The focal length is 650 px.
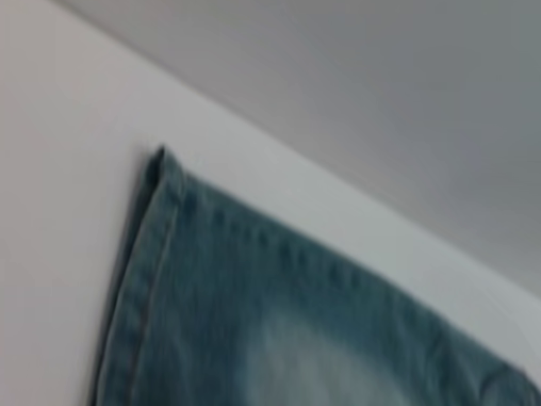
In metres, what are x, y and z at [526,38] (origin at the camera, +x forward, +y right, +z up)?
(0.396, 0.155, 0.099)

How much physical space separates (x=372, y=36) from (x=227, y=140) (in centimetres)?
10.7

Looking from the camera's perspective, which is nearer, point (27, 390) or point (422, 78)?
point (27, 390)

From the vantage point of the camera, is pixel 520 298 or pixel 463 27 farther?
pixel 520 298

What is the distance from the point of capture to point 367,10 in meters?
0.371

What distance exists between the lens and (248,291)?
0.351m

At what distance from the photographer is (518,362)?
570 mm

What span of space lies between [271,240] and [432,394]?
0.164 m

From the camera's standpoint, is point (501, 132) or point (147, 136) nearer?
point (147, 136)

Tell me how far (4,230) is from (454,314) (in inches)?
14.59

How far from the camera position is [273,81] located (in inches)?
16.44

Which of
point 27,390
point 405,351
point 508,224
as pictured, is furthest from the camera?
point 508,224

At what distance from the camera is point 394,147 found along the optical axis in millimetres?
486

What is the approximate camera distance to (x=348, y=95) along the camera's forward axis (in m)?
0.432

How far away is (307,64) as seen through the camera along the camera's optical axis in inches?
16.01

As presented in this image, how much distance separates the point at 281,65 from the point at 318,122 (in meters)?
0.061

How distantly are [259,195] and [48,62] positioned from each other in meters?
0.144

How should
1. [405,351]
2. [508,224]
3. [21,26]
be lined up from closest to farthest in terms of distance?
[21,26]
[405,351]
[508,224]

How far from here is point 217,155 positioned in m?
0.391

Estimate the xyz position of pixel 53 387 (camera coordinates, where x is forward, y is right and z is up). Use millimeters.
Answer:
(251, -83, -71)

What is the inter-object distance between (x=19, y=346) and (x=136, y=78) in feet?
0.578

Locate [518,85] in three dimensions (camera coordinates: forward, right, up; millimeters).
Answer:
(431, 163, 77)

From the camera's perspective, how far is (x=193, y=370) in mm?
298
